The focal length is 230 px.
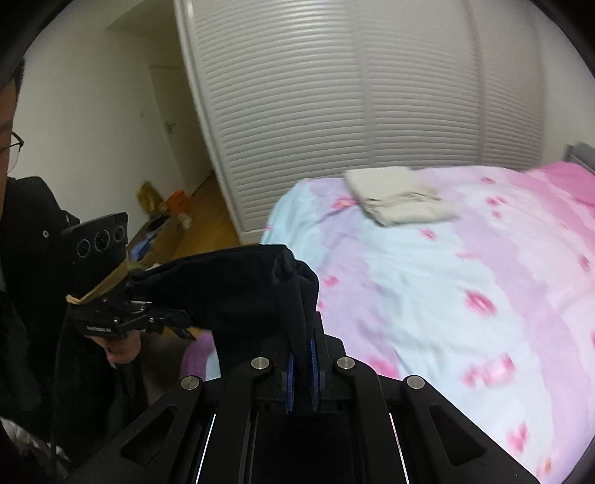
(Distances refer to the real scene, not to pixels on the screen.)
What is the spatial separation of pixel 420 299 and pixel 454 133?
1.395 m

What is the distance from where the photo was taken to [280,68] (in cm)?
87.3

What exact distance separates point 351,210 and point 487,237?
0.384 m

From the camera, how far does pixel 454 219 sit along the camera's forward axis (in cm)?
50.6

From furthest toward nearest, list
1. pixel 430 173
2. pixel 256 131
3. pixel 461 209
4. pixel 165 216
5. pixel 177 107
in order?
pixel 177 107 > pixel 165 216 > pixel 256 131 > pixel 430 173 > pixel 461 209

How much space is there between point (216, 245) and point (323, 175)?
0.967 meters

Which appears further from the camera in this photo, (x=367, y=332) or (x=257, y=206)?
(x=257, y=206)

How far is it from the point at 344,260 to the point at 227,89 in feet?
3.635

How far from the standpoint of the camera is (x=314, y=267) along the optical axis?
498mm

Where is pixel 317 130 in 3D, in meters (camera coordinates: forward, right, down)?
(1.107, 0.104, -0.700)

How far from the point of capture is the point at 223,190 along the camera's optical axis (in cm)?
133.5

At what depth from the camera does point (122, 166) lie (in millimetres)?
1532

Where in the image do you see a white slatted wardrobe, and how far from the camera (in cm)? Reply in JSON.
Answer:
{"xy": [353, 111], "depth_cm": 103.6}

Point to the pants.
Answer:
(230, 286)

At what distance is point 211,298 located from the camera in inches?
7.05

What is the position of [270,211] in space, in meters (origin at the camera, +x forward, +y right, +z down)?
(1.443, -0.179, -0.299)

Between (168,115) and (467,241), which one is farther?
(168,115)

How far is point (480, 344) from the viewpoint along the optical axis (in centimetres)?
25.0

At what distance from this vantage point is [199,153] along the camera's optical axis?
2.852m
